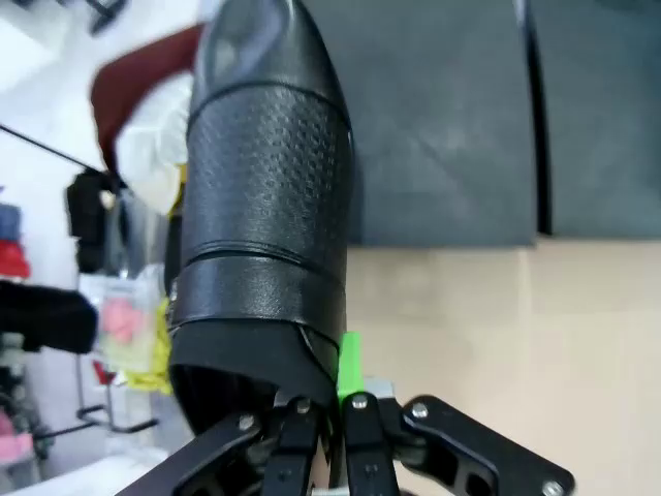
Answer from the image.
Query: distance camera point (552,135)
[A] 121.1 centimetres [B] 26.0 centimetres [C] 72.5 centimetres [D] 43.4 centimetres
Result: B
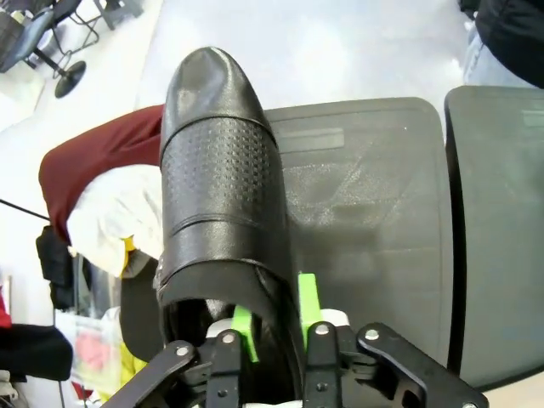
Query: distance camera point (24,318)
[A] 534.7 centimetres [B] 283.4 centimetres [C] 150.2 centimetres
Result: C
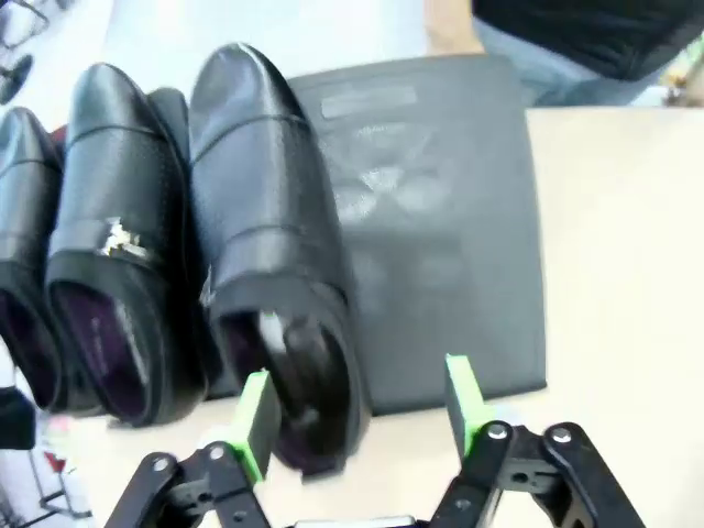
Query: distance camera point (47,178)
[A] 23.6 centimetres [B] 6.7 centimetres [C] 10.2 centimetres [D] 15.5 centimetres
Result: A
